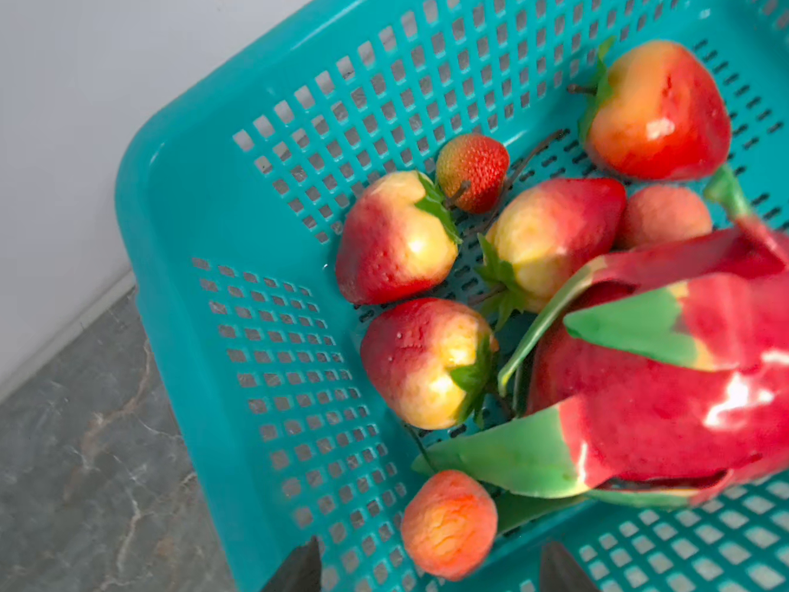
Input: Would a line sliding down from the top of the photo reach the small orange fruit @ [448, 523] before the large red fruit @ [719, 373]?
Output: no
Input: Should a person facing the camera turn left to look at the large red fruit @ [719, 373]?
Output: yes
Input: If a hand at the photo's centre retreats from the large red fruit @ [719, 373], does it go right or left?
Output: left
